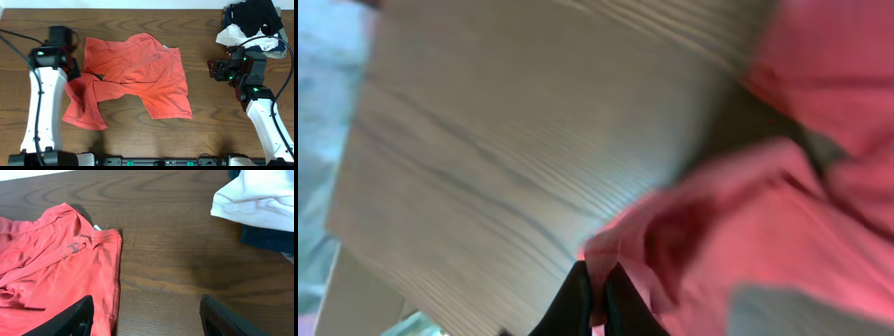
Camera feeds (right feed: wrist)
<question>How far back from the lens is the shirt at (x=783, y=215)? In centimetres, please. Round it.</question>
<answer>26</answer>
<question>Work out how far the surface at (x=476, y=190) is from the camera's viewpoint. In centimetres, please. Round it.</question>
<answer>37</answer>
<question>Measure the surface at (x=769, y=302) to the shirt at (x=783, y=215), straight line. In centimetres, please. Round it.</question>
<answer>9</answer>
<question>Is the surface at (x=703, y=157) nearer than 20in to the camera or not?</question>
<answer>yes</answer>
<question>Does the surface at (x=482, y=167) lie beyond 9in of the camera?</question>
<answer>yes</answer>
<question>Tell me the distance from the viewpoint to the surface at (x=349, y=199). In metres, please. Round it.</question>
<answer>0.46</answer>
